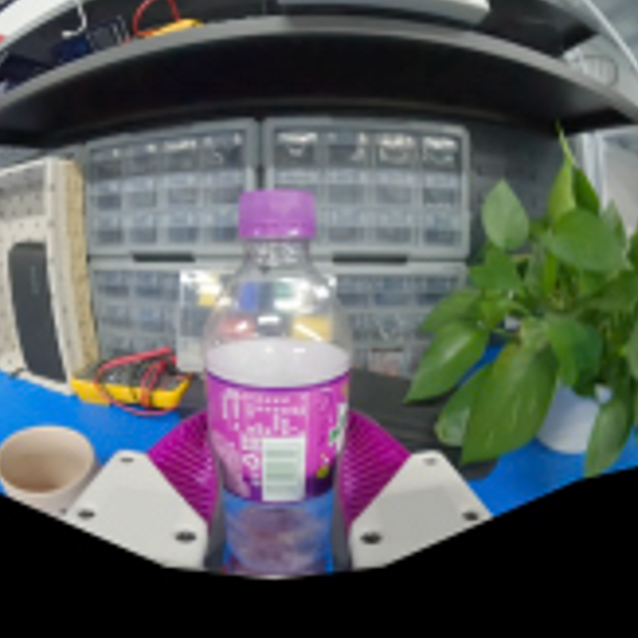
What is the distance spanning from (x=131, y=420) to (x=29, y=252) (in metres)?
0.273

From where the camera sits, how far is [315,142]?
0.387m

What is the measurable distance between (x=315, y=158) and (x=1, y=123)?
1.750ft

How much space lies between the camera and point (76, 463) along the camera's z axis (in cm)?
22.5

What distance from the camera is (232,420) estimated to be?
0.112 metres

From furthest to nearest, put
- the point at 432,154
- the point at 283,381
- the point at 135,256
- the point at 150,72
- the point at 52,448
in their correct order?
the point at 135,256 → the point at 432,154 → the point at 150,72 → the point at 52,448 → the point at 283,381

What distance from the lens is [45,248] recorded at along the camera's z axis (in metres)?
0.344

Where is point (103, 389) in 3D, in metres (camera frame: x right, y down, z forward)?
(-0.276, 0.103, 0.379)

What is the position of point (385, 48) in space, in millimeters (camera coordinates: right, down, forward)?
(80, -271, 267)

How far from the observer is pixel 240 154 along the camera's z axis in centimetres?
39.0

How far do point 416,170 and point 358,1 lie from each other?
228mm

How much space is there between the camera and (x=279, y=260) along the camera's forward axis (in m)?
0.115

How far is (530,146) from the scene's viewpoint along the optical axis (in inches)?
20.89

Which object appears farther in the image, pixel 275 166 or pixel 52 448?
pixel 275 166

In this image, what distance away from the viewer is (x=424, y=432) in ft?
1.003

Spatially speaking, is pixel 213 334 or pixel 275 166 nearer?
pixel 213 334

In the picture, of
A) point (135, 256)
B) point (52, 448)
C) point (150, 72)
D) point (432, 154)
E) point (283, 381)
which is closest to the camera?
point (283, 381)

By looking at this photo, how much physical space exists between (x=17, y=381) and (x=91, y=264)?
0.254 meters

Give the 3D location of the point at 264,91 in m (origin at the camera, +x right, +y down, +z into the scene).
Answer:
(-0.077, -0.351, 0.445)

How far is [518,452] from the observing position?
1.102 ft

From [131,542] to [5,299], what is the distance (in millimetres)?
660

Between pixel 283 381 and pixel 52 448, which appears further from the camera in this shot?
pixel 52 448

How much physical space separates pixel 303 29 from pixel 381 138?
184mm
